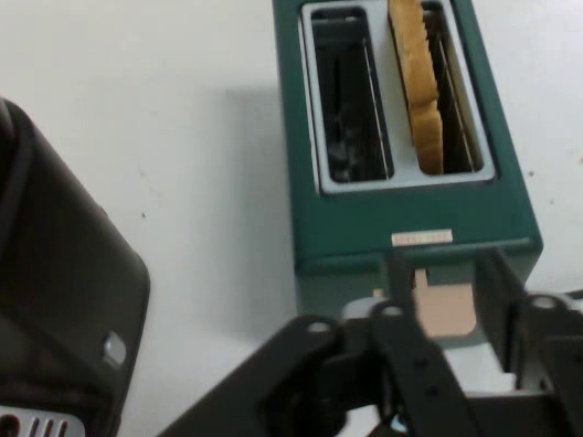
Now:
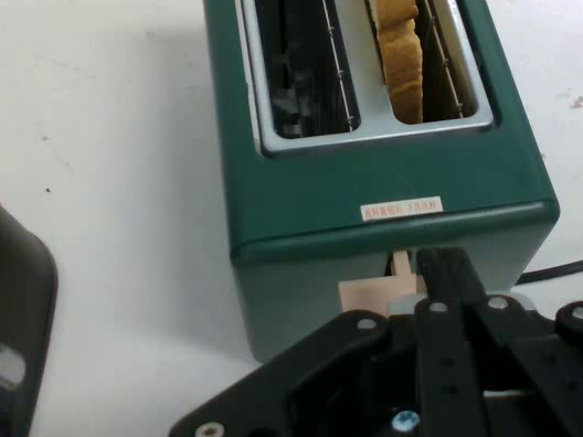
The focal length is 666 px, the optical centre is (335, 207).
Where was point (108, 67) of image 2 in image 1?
[193, 118]
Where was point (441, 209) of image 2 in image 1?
[451, 239]
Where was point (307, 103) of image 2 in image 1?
[354, 154]
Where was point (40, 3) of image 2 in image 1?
[140, 64]
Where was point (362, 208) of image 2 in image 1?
[393, 236]
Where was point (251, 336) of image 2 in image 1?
hidden
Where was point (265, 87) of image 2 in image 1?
[324, 143]
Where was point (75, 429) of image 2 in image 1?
[160, 406]
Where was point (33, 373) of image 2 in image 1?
[130, 355]
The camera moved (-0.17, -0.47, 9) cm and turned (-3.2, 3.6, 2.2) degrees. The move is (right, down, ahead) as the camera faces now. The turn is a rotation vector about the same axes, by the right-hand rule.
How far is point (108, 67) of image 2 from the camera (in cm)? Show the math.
Same point in image 1: (193, 118)
Lens distortion: small
With the camera's turn undone = (193, 118) rotated by (3.2, -3.6, -2.2) degrees = (143, 85)
Parallax in x = 143 - 108 = 35 px
Pixels from centre = 143 - 335 = -192 px
Depth = (focal length × move right - pixels from centre × move ahead) / parallax = (666 × (-0.17) - (-192) × 9) / 35 = (-113.22 - (-1728)) / 35 = 1614.78 / 35 = 46.1 cm
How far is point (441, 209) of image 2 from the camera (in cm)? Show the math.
Same point in image 1: (451, 239)
Lens distortion: small
With the camera's turn undone = (451, 239) rotated by (3.2, -3.6, -2.2) degrees = (409, 198)
Parallax in x = 409 - 441 = -32 px
Pixels from centre = 409 - 335 = 74 px
Depth = (focal length × move right - pixels from centre × move ahead) / parallax = (666 × (-0.17) - 74 × 9) / (-32) = (-113.22 - 666) / (-32) = -779.22 / (-32) = 24.4 cm
